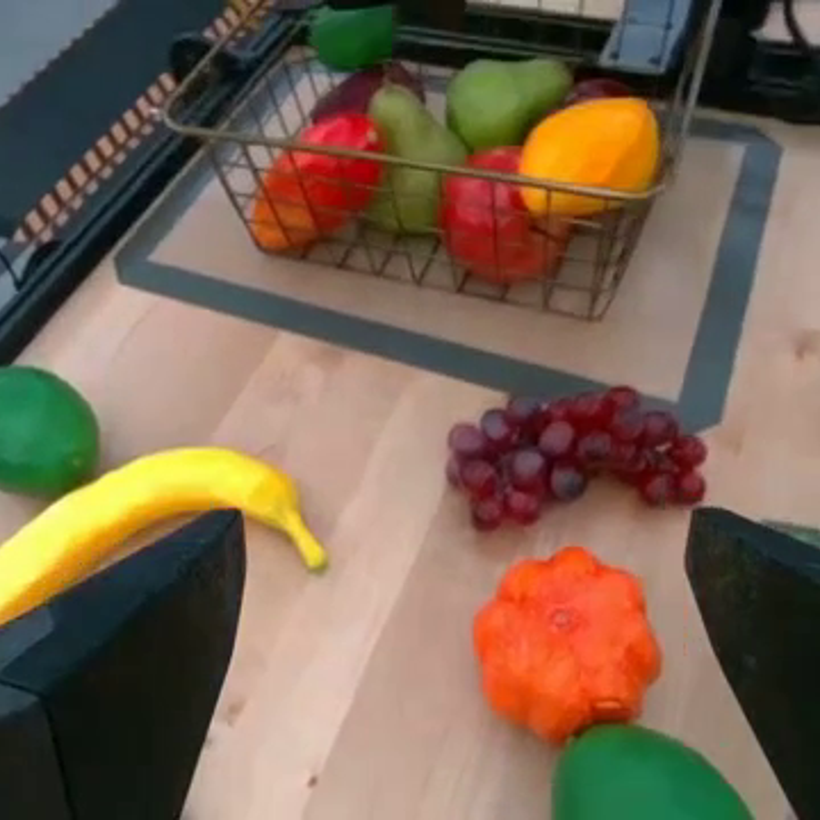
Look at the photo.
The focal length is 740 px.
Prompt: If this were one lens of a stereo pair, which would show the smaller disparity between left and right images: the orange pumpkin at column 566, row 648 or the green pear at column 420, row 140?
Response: the green pear

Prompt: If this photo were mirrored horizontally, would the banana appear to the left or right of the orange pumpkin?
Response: right

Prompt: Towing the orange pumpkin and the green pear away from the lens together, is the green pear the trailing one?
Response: no

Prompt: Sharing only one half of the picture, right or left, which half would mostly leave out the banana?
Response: right

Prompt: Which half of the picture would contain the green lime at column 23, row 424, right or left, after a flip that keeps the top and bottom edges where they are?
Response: right

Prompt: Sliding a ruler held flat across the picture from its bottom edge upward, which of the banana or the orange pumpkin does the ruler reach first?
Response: the orange pumpkin

